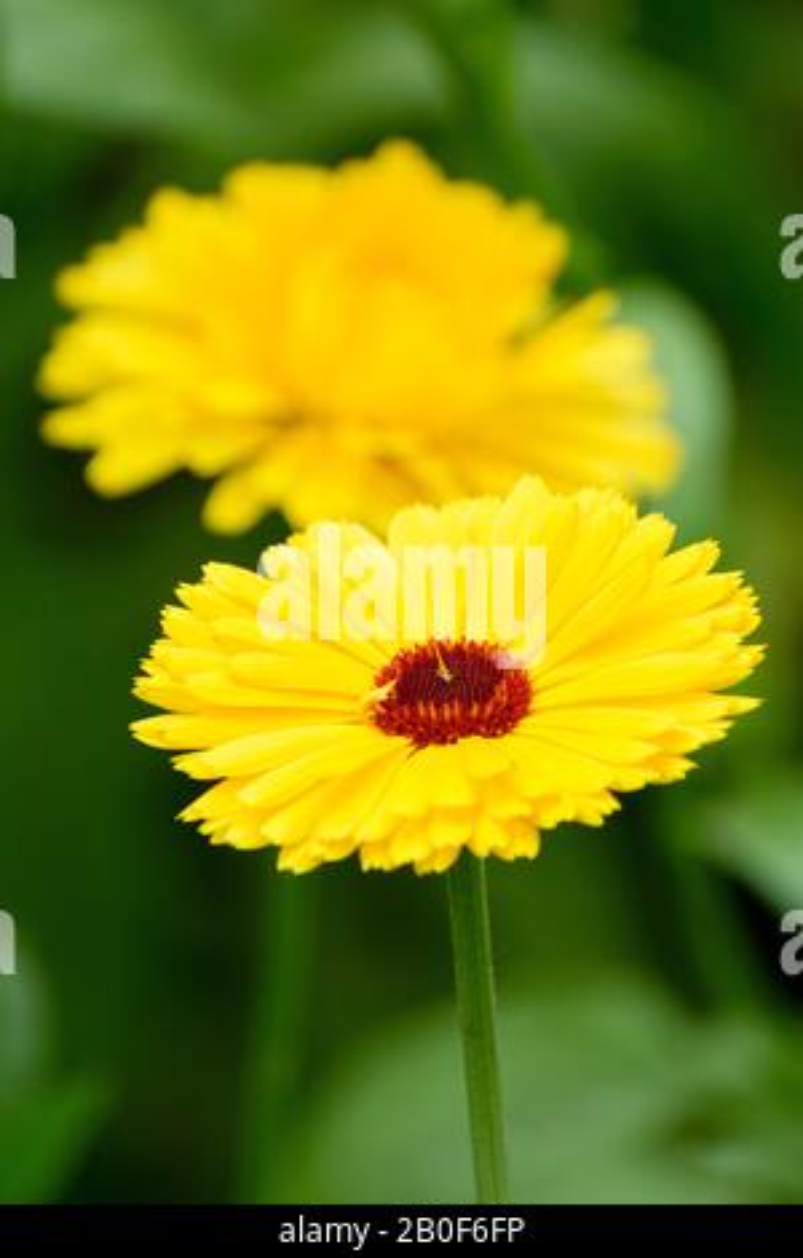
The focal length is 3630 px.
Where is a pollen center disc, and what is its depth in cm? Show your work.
Location: (451, 694)
Edge pixels: (373, 702), (531, 689)
Apparent span = √((531 − 373)² + (702 − 689)²) = 159 px
Actual span ≈ 1.4 cm
Distance = focal length × actual span ÷ apparent span = 3630 × 1.4 ÷ 159 = 32.0 cm
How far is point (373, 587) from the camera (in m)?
0.339
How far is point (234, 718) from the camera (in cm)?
31.2
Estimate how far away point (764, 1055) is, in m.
0.482
